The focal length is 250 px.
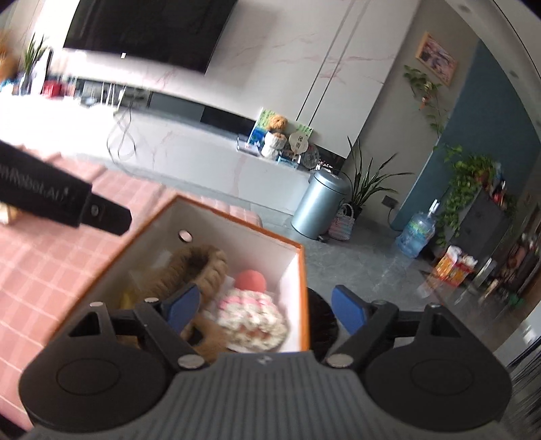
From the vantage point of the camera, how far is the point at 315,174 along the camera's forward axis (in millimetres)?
1509

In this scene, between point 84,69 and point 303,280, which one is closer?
point 303,280

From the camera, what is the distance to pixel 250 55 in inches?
54.52

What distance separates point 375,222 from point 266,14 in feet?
6.430

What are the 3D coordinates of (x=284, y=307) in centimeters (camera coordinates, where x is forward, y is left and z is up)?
(35.6, -2.5, -11.3)

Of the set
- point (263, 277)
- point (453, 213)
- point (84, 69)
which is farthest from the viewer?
point (453, 213)

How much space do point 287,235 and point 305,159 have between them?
57.1 centimetres

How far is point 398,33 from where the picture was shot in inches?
50.77

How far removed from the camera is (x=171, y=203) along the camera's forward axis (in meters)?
0.351

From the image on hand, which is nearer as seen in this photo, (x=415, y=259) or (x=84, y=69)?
(x=84, y=69)

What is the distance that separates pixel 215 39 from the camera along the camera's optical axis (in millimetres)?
1214

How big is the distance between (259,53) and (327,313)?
1569 mm

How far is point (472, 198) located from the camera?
71.05 inches

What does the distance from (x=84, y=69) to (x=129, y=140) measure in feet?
2.640

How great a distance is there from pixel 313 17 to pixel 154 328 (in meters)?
1.907

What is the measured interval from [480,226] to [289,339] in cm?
280.4

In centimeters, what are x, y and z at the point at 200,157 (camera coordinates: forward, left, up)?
(148.8, 41.1, 44.0)

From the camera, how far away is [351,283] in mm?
1369

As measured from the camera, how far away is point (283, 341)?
0.966 feet

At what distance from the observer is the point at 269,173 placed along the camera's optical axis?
1.599 m

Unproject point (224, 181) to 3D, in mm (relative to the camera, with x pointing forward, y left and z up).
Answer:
(1594, 271, 303)

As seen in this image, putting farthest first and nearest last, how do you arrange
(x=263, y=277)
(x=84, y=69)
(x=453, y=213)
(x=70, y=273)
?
(x=453, y=213)
(x=84, y=69)
(x=263, y=277)
(x=70, y=273)
